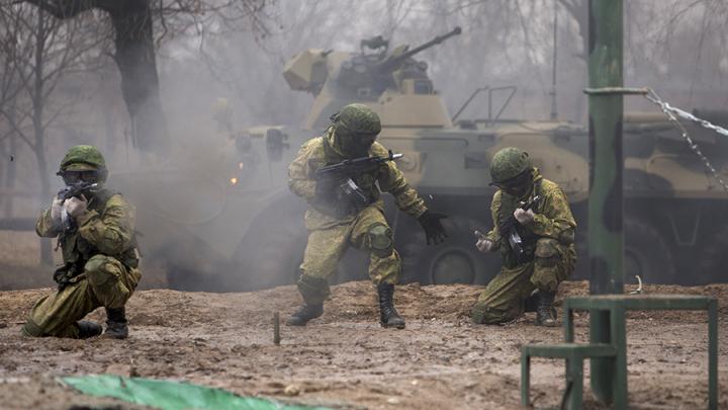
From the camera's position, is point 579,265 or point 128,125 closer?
point 579,265

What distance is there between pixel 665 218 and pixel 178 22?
14931 mm

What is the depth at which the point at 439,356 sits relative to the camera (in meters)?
15.5

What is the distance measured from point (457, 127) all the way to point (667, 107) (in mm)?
16775

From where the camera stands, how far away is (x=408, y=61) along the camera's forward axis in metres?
30.5

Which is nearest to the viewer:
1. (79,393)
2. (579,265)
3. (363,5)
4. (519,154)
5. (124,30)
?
(79,393)

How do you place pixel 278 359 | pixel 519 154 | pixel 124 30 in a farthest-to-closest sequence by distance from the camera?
pixel 124 30
pixel 519 154
pixel 278 359

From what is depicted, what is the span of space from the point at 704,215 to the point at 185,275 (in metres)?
5.54

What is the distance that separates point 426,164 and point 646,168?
227 cm

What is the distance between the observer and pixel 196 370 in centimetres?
1388

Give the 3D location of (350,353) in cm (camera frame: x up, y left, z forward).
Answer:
(-86, 8, 1587)

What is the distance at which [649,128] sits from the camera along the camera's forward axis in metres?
28.4

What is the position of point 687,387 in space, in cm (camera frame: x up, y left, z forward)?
(-85, -151, 1286)

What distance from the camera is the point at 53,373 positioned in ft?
43.2

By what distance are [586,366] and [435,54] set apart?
39.8 m

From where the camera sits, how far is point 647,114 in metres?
28.7

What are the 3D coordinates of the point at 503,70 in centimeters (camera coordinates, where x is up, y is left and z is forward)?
(282, -292, 5787)

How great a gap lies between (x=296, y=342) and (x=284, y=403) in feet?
20.6

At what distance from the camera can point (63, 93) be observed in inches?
1873

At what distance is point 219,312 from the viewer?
21.9 meters

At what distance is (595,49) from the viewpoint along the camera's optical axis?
11.6 meters

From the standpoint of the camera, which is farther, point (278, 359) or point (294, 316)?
point (294, 316)

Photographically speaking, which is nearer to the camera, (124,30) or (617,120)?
(617,120)
